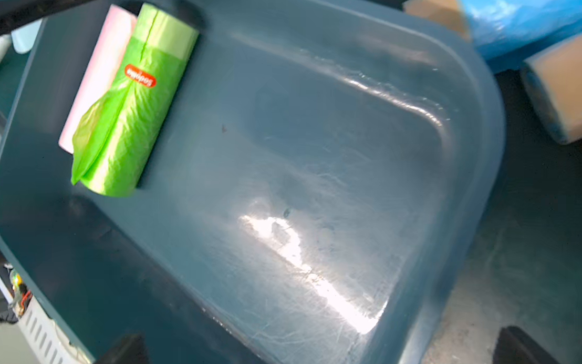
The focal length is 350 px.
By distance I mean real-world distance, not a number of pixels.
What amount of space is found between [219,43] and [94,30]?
0.122 m

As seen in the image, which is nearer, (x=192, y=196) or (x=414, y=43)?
(x=414, y=43)

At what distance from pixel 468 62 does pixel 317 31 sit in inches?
4.02

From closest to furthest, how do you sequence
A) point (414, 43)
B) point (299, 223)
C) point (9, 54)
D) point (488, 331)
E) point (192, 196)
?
point (414, 43), point (488, 331), point (299, 223), point (192, 196), point (9, 54)

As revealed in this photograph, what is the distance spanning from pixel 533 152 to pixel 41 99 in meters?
0.381

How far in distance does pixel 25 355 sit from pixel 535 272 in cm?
47.8

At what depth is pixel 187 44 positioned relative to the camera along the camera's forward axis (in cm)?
28.9

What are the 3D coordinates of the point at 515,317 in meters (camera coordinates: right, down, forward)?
(0.124, 0.069, 0.196)

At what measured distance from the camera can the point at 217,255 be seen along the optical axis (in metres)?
0.287

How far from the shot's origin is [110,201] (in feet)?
1.137

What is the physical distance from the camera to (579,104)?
15.4 centimetres

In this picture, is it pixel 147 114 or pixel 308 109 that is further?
pixel 147 114

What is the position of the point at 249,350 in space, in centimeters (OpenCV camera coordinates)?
(-3.0, 11.3, 26.6)

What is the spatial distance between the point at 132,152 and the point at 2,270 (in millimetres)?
270

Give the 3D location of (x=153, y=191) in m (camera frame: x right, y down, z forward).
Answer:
(-0.123, 0.007, 0.322)

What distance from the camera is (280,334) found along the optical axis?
0.845 feet

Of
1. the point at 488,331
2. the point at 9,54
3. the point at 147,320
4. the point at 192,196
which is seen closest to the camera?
the point at 488,331

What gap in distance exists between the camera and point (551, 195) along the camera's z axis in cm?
18.9

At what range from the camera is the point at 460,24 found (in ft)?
0.574

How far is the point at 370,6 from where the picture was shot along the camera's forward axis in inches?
6.55

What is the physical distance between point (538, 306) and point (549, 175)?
2.64 inches

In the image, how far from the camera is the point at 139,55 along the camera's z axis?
27.5cm

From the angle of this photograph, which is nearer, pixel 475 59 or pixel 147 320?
pixel 475 59
